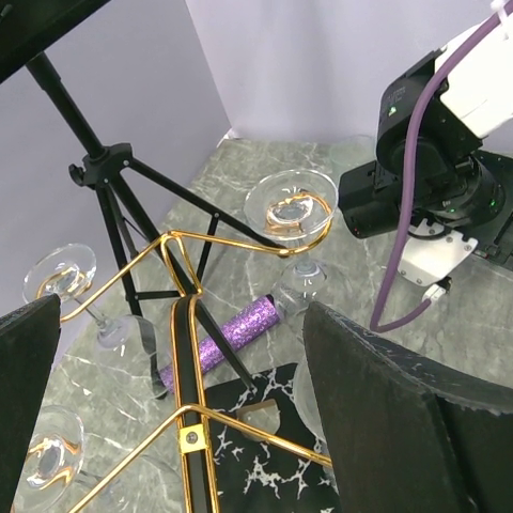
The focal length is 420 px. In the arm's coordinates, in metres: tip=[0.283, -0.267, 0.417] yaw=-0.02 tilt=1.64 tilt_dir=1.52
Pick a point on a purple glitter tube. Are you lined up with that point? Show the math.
Purple glitter tube: at (259, 315)
Where the gripper would land if lowered vertically: (269, 437)
Offset right in the picture ≈ -0.044 m
Offset up in the picture ≈ 0.249 m
Picture right, in the arm's axes = (cos(yaw), sin(yaw)) = (cos(-0.02), sin(-0.02)) = (1.000, -0.020)
Picture up, in the arm's axes = (-sin(yaw), cos(yaw)) = (0.020, 1.000)
Move = offset right × picture right + offset up × picture up = -0.044 × (1.000, -0.020) + 0.249 × (0.020, 1.000) = (-0.039, 0.250) m
Target = tip + move = (0.283, -0.267) + (-0.039, 0.250) = (0.244, -0.017) m
Length of the move = √((-0.039)² + 0.250²) = 0.253 m
Lined up (within 0.02 m)? 0.253 ≥ 0.02, so no
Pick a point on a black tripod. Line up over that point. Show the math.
Black tripod: at (105, 162)
Where the gripper would land if lowered vertically: (269, 437)
Offset right in the picture ≈ -0.143 m
Offset up in the picture ≈ 0.303 m
Picture right, in the arm's axes = (cos(yaw), sin(yaw)) = (cos(-0.02), sin(-0.02)) = (1.000, -0.020)
Picture up, in the arm's axes = (-sin(yaw), cos(yaw)) = (0.020, 1.000)
Move = offset right × picture right + offset up × picture up = -0.143 × (1.000, -0.020) + 0.303 × (0.020, 1.000) = (-0.137, 0.306) m
Target = tip + move = (0.283, -0.267) + (-0.137, 0.306) = (0.146, 0.039) m
Length of the move = √((-0.137)² + 0.306²) = 0.335 m
Lined up before the move (within 0.02 m)? 0.335 ≥ 0.02, so no
